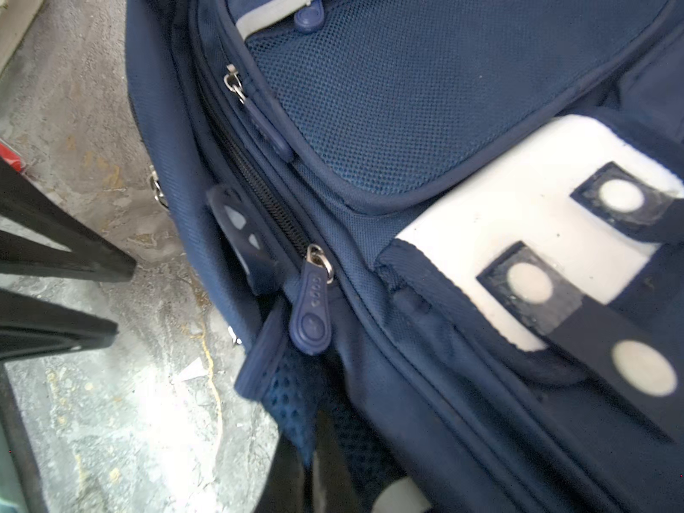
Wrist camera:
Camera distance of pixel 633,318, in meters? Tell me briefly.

Close to 0.106m.

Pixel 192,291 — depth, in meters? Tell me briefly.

It's roughly 0.162m from the lens.

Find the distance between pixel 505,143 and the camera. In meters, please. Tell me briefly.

Close to 0.123m.

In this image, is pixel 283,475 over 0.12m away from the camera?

no

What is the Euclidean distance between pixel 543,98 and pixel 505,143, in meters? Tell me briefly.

Roughly 0.030m.

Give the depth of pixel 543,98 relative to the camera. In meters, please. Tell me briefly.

It's about 0.132m away.

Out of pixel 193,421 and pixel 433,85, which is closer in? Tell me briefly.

It looks like pixel 433,85 is nearer.

